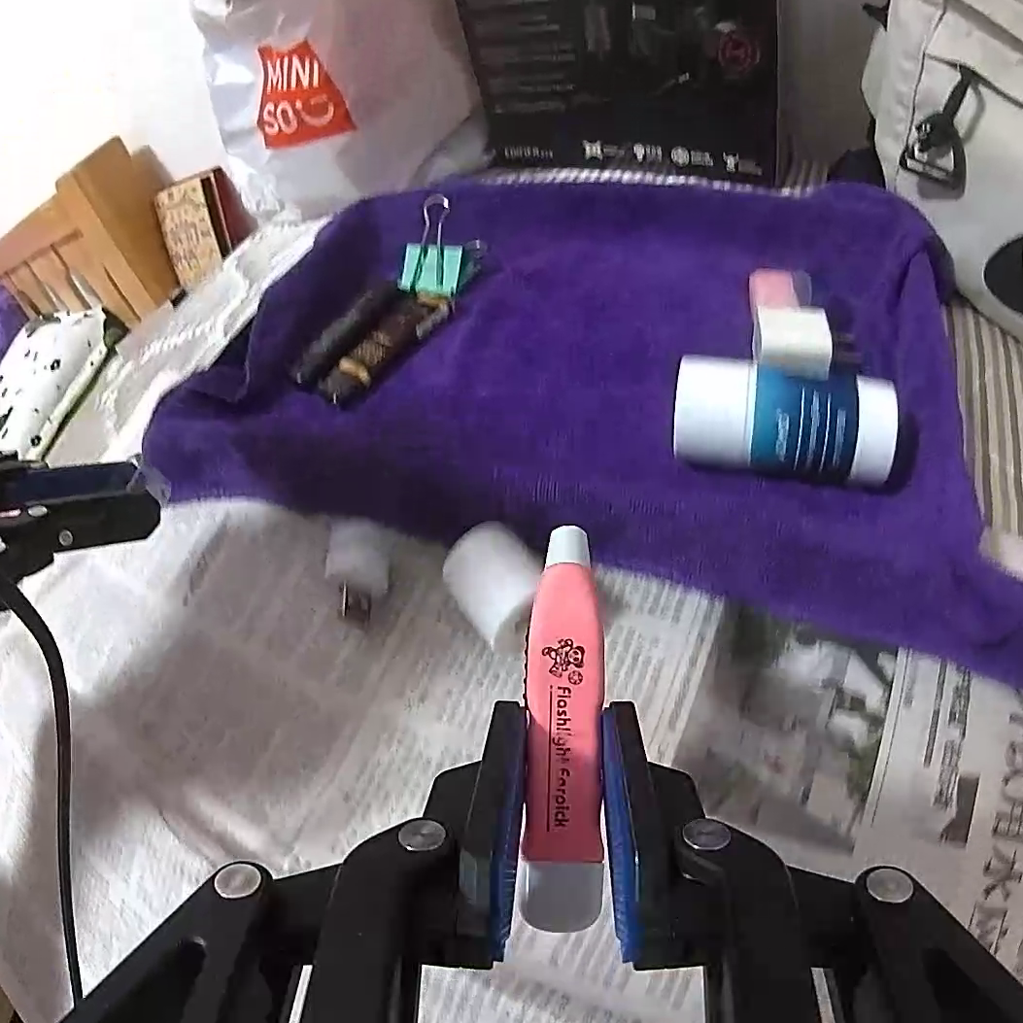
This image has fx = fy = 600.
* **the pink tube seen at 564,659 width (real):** 1.4 cm
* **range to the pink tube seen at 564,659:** 12.2 cm
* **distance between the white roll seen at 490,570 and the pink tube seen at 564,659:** 6.3 cm
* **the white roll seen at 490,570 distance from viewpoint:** 17.8 cm
